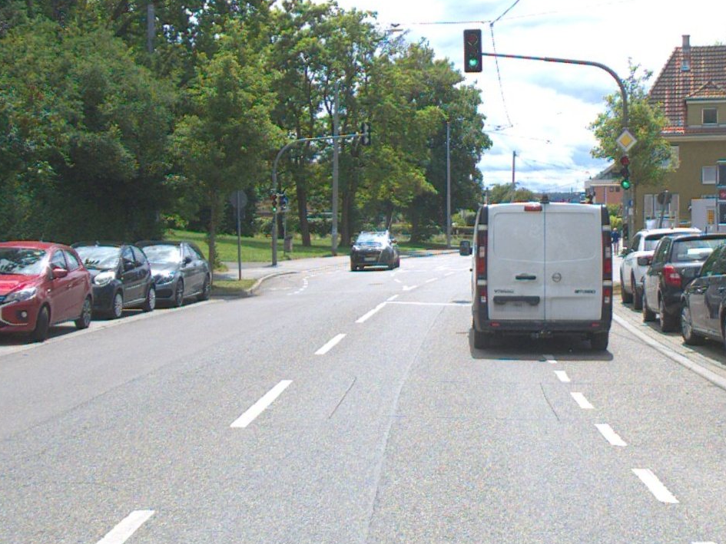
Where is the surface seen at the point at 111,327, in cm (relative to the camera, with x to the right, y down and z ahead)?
(-459, 95, 2302)

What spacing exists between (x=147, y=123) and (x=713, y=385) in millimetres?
25465

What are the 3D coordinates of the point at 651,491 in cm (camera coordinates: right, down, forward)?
(177, 128, 756)

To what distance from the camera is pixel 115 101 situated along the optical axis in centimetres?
3409

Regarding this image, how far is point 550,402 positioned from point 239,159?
25.6 meters

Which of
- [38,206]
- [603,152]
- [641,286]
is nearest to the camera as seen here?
[641,286]

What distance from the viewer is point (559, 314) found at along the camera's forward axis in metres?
16.0

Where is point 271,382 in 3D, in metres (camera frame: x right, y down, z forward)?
(-0.93, 1.07, 12.81)

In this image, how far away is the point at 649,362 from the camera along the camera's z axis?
15159mm

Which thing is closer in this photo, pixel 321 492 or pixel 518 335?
pixel 321 492

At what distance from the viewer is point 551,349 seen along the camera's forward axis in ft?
55.8

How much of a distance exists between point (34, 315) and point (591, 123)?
18507 mm

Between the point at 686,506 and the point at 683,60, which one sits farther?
the point at 683,60

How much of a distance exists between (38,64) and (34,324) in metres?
15.5

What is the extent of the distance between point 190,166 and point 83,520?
28.5 metres

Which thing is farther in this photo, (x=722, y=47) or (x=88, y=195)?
(x=722, y=47)

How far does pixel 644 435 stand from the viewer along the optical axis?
31.9 feet

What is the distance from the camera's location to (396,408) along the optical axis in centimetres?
1106

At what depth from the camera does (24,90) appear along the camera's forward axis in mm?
29397

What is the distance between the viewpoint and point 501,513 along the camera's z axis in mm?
6923

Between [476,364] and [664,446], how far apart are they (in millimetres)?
5761

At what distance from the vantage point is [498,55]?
3156cm

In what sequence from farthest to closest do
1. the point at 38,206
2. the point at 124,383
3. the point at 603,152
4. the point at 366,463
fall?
the point at 603,152 > the point at 38,206 > the point at 124,383 > the point at 366,463
